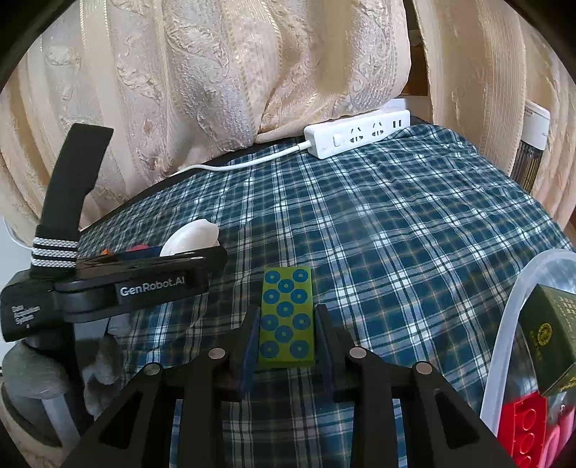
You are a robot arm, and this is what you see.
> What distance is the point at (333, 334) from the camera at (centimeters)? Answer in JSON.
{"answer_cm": 8.9}
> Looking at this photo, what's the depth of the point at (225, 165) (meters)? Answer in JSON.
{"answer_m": 0.345}
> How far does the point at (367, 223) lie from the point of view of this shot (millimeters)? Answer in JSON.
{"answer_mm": 180}
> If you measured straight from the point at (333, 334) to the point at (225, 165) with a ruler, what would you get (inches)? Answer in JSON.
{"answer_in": 13.4}
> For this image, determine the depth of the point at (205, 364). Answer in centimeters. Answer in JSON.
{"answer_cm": 6.8}
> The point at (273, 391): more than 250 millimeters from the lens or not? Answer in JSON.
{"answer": false}
